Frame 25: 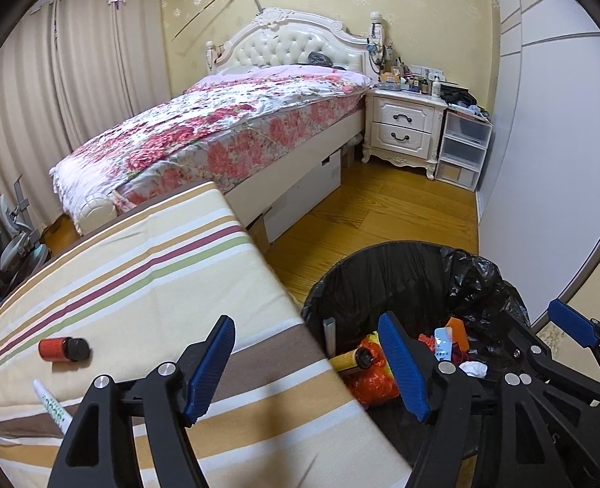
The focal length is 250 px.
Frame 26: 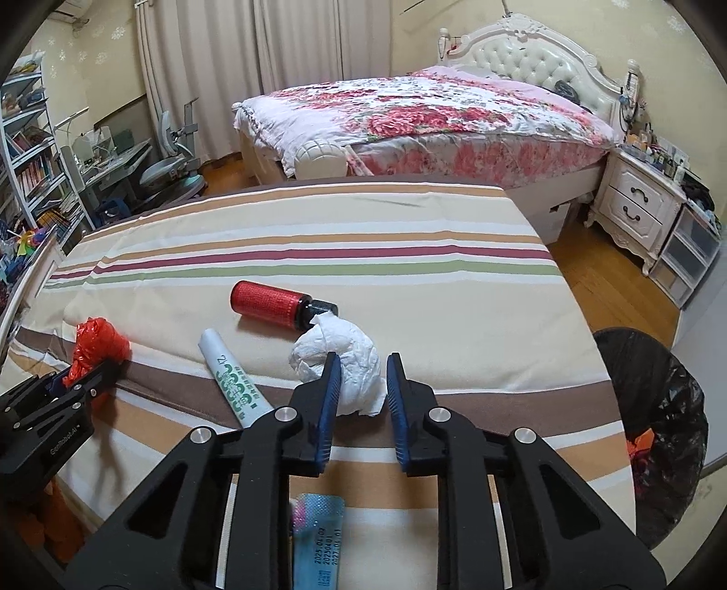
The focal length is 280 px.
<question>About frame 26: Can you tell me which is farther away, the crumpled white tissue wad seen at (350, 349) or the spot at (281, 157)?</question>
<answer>the spot at (281, 157)</answer>
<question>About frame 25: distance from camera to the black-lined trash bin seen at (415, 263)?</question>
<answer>0.300 m</answer>
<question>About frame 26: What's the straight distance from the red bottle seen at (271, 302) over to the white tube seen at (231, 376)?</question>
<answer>0.052 m</answer>
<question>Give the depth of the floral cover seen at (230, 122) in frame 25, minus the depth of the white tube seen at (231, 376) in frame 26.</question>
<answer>0.528 m</answer>
